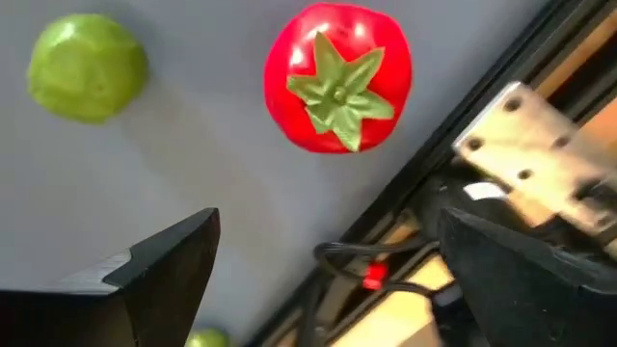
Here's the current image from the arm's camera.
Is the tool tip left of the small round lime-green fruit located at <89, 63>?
Nope

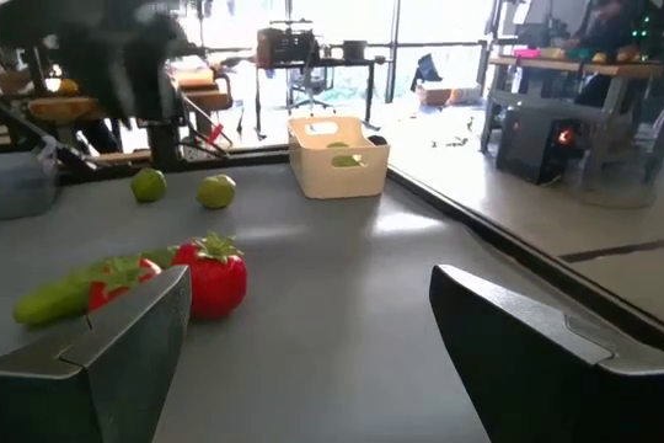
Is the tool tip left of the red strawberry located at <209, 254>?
Nope

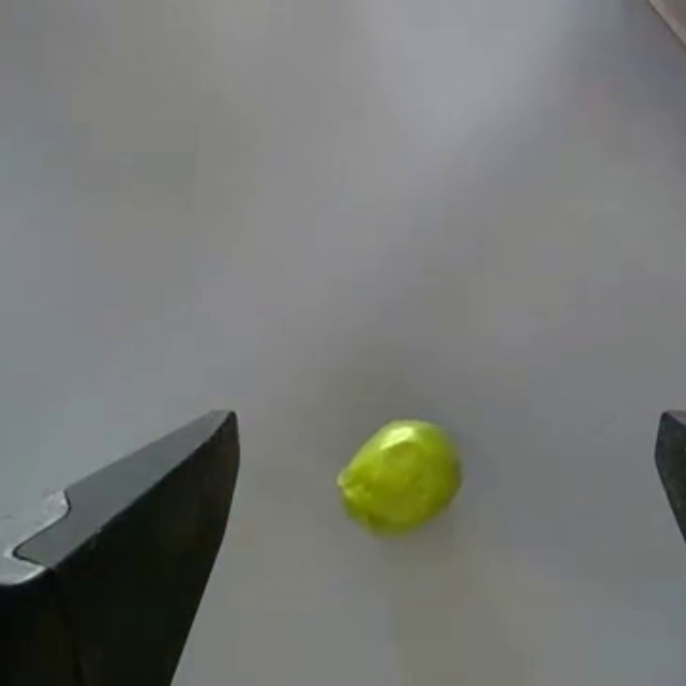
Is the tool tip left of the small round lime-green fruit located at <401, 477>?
Nope

